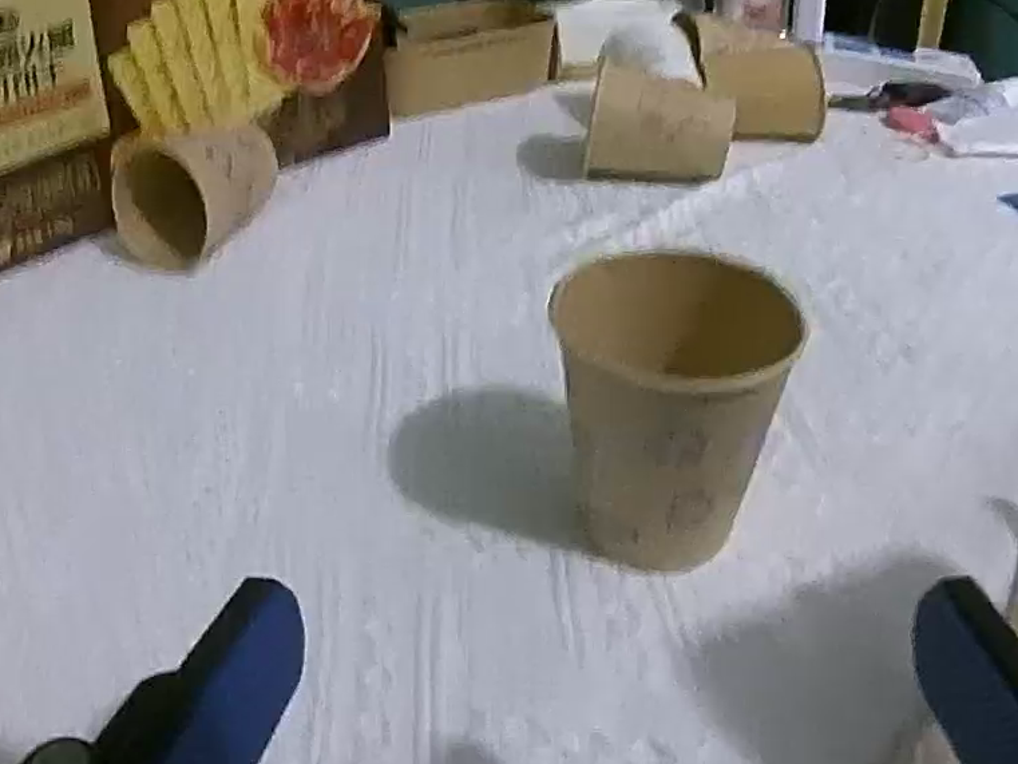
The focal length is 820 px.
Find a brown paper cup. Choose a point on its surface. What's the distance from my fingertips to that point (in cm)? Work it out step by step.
Where the fingertips would meet: at (603, 574), depth: about 13.1 cm
Brown paper cup: at (676, 404), depth: about 21.1 cm
Forward = object depth - fingertip depth = 21.1 - 13.1 = 8.0 cm
Right of the fingertips: about 1.9 cm
Down from the fingertips: about -2.3 cm
Total distance = sqrt(forward^2 + right^2 + down^2) = sqrt(8.0^2 + 1.9^2 + (-2.3)^2) = 8.5 cm
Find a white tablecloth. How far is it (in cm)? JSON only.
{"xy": [348, 491], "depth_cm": 28.9}
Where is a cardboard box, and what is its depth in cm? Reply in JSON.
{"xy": [475, 56], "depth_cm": 60.0}
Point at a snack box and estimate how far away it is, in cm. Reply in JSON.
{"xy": [134, 23], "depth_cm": 40.1}
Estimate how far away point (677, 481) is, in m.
0.23
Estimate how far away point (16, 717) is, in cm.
19.2
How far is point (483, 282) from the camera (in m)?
0.41
